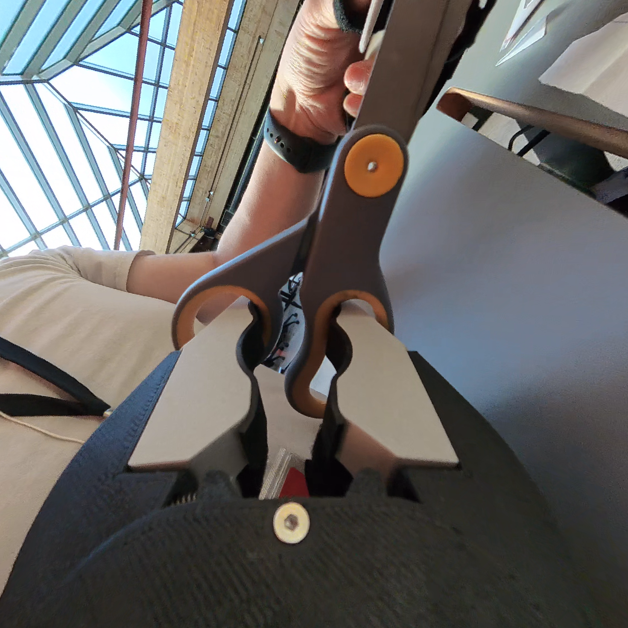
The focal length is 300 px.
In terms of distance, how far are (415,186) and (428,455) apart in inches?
9.97

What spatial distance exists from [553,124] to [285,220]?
0.197m

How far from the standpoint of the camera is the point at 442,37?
0.290 feet

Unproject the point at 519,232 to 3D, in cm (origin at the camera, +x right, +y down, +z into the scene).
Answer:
(8.8, -3.6, 13.7)

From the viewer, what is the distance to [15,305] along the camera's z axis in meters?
0.242

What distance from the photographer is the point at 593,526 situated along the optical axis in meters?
0.074

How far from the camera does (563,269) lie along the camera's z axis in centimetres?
11.0

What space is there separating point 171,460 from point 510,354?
114mm

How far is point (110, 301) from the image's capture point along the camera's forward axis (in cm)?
27.8

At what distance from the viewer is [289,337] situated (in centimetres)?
249.7

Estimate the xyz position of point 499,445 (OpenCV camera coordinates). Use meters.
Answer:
(0.040, 0.029, 0.069)

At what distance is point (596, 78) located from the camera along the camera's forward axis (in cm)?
13.6

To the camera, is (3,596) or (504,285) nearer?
(3,596)

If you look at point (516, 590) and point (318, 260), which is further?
point (318, 260)

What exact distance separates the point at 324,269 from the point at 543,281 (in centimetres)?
8.0

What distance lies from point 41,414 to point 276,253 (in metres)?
0.184

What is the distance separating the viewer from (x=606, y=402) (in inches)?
3.26

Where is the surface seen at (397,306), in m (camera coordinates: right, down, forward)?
(0.053, -0.005, 0.203)

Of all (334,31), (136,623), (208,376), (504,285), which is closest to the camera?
(136,623)

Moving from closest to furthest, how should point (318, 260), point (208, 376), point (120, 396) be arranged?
point (208, 376), point (318, 260), point (120, 396)

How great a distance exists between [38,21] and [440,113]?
689.5 centimetres

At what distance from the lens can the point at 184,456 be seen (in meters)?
0.063
